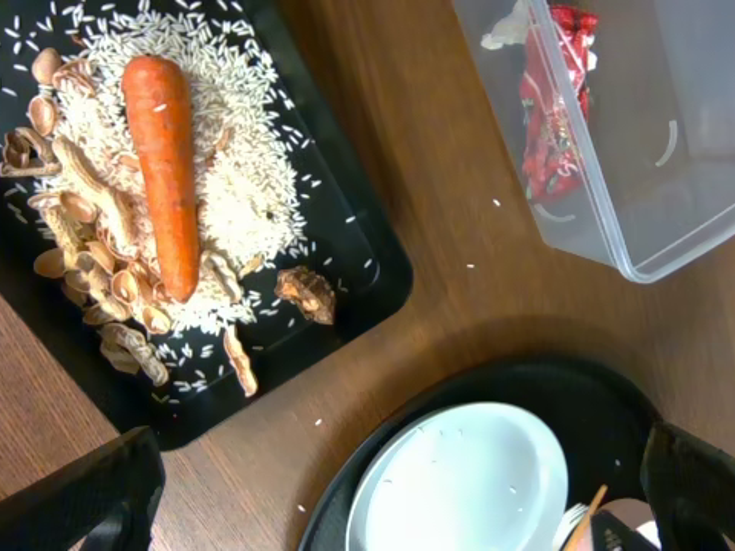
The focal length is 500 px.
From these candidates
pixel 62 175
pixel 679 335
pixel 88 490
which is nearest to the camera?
pixel 88 490

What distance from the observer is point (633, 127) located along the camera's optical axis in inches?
14.79

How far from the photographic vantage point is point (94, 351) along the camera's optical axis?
11.50 inches

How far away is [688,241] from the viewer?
0.29 meters

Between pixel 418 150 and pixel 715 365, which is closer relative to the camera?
pixel 418 150

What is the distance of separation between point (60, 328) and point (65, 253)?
0.133ft

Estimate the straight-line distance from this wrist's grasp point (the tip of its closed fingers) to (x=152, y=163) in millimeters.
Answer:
232

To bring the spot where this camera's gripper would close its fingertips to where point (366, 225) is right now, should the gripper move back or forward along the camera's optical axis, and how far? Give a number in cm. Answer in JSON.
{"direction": "forward", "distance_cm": 22.7}

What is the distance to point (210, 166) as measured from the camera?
0.957 feet

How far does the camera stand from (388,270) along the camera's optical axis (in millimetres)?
326

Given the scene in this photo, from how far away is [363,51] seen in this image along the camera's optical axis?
0.31 metres

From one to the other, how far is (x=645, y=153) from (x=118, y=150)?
374 millimetres

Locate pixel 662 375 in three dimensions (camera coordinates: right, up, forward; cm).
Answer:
(27.1, -9.2, 43.4)

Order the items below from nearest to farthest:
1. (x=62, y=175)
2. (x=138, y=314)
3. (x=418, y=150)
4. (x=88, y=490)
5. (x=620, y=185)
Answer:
1. (x=88, y=490)
2. (x=62, y=175)
3. (x=138, y=314)
4. (x=418, y=150)
5. (x=620, y=185)

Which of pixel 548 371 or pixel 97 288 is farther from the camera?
pixel 548 371

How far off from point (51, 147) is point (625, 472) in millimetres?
499

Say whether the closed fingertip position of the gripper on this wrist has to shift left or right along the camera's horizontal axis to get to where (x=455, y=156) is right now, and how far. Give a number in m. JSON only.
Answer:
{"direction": "right", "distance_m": 0.055}

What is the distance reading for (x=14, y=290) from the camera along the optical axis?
26.2 cm

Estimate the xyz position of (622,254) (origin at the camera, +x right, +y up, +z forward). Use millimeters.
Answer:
(146, 12, 274)

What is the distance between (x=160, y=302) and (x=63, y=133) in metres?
0.10

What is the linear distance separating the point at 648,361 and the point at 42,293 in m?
0.46

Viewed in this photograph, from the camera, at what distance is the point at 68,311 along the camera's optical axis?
28.7cm

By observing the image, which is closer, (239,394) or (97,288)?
(97,288)

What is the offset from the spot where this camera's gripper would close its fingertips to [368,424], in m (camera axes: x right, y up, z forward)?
(-0.006, -0.074, 0.265)

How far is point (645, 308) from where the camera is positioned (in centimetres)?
41.4

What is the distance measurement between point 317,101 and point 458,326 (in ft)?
0.60

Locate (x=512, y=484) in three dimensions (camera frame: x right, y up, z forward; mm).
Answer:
(120, -173, 401)
